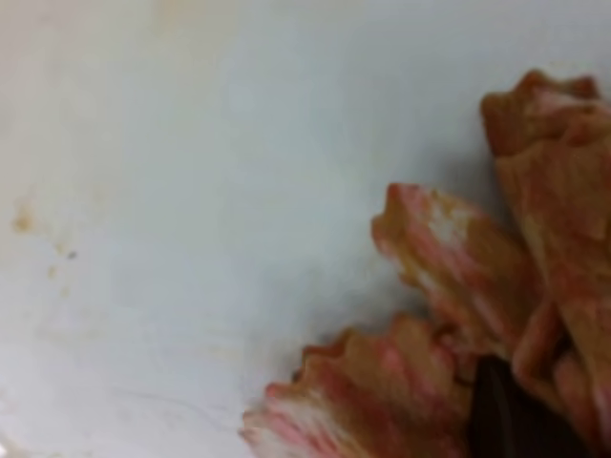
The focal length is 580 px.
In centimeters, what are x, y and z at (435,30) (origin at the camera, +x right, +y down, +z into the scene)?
(4.2, -6.5, 17.7)

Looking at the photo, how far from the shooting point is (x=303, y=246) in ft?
0.600

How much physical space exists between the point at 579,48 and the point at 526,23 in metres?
0.017

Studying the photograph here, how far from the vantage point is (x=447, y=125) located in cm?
17.8

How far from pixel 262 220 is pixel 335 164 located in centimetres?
2.9

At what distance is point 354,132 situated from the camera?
0.179m

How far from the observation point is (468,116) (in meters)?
0.177

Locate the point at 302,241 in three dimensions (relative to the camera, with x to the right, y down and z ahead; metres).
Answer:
(0.002, -0.001, 0.183)

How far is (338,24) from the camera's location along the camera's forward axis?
6.98 inches

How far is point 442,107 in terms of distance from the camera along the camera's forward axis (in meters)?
0.178

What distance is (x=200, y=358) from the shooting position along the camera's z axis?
187mm

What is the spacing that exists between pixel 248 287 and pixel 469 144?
0.266 ft

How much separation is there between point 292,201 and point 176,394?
73mm

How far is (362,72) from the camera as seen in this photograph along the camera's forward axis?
0.584 feet

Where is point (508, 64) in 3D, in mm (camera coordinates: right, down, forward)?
(64, -55, 176)

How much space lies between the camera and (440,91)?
177 millimetres
